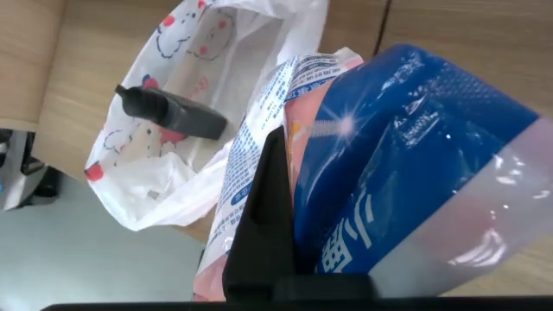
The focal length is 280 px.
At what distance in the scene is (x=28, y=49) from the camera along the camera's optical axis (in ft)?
1.703

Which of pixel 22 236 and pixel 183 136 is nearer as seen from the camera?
pixel 183 136

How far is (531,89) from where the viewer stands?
26.1 cm

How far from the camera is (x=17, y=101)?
534 millimetres

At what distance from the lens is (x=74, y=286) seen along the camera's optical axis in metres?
1.428

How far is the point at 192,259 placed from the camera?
3.984 ft

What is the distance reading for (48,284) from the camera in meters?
1.495

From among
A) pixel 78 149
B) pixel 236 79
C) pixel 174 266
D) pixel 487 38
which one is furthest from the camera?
pixel 174 266

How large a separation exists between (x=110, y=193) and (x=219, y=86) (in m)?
0.195

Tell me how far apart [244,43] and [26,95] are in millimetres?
476

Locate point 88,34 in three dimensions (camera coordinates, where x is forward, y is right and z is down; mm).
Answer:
(504, -341, -216)

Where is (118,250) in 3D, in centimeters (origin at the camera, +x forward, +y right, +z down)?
(136.5, -77.3, 46.7)

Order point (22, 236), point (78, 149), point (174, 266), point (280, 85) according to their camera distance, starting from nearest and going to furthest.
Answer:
1. point (280, 85)
2. point (78, 149)
3. point (174, 266)
4. point (22, 236)

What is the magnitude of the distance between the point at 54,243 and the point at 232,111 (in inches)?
67.76

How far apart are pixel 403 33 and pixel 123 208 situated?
0.386m

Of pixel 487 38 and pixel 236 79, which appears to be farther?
pixel 236 79

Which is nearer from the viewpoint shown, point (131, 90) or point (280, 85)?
point (280, 85)

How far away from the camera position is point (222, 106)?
1.241 feet

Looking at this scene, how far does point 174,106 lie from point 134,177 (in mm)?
131

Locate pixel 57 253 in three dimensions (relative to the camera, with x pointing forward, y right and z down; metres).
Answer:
(1.502, -1.185, 0.534)

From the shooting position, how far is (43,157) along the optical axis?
52.0 cm

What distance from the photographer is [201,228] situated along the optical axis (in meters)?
0.375

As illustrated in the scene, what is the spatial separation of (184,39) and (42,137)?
0.395 metres
